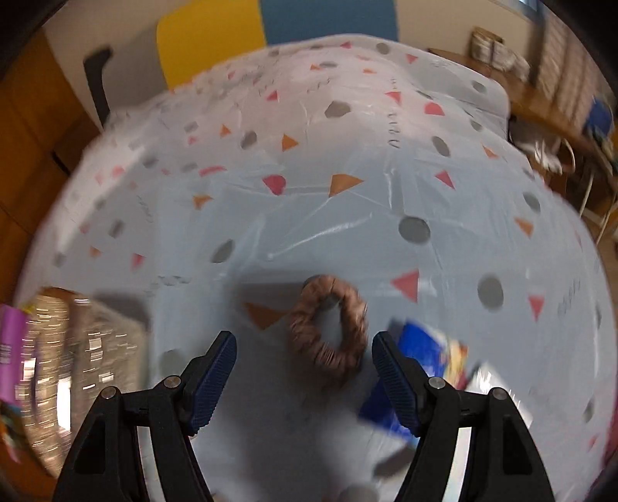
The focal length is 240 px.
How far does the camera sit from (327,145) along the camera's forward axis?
237 millimetres

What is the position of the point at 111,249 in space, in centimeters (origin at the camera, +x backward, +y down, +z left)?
(-26.9, -3.1, 28.9)

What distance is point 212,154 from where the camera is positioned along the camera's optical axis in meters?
0.329

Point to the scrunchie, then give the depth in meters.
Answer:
(328, 328), 0.182 meters

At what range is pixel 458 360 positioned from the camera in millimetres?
130

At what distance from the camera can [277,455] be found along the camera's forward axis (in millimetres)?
142

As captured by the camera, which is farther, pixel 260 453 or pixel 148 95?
pixel 148 95

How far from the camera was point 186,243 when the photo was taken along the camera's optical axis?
0.785 feet

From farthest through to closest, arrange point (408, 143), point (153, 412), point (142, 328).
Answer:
point (408, 143)
point (142, 328)
point (153, 412)

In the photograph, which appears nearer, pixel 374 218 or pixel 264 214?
pixel 374 218

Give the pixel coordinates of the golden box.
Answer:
(77, 367)

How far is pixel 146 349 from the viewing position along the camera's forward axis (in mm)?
170

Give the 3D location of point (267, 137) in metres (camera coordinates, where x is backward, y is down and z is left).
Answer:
(-0.298, -0.188, 0.051)

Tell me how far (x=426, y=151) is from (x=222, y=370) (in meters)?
0.293

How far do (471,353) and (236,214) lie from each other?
264 mm

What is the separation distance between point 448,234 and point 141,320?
12.84 inches

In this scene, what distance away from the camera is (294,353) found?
0.178 m

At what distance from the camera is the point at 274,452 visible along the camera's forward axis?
143 mm

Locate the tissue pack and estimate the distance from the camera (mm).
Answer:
(417, 348), 140 mm

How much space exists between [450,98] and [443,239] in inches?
15.02
